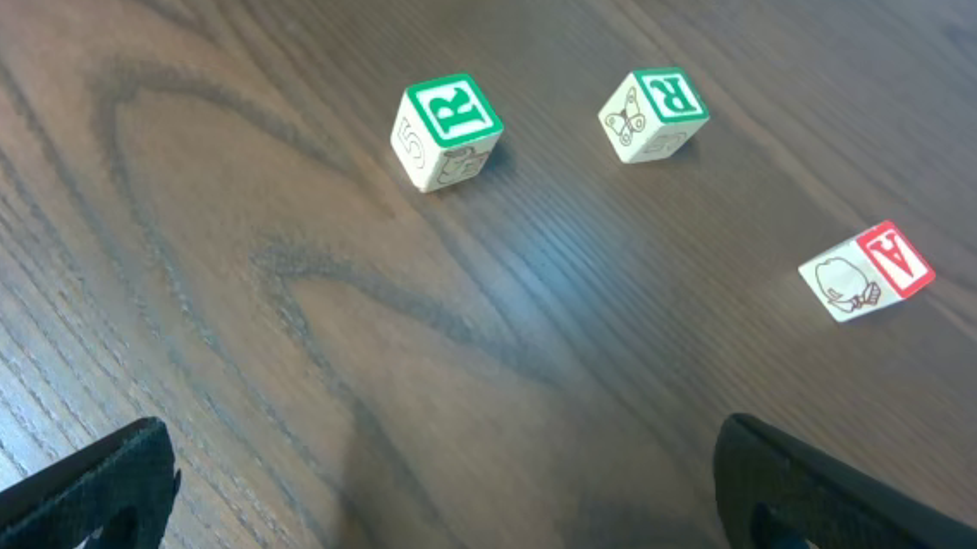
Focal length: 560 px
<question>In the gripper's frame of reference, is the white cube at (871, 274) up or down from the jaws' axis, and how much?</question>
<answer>Go 0.031 meters down.</answer>
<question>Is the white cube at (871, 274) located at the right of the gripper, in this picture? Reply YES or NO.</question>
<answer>YES</answer>
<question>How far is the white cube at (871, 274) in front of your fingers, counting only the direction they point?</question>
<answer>Close to 0.136 meters.</answer>
